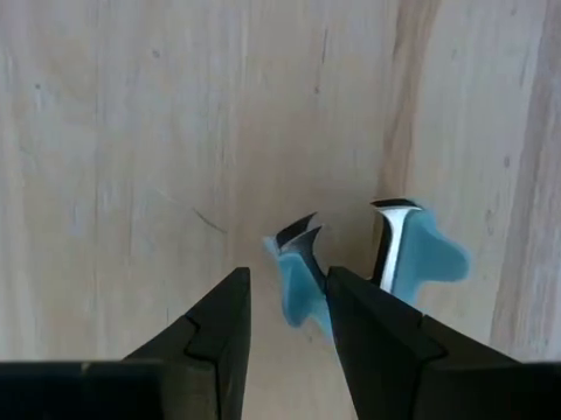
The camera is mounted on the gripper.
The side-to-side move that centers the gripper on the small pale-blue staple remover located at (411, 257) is 0.042 metres right.
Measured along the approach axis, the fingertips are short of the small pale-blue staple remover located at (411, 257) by 0.015 metres.
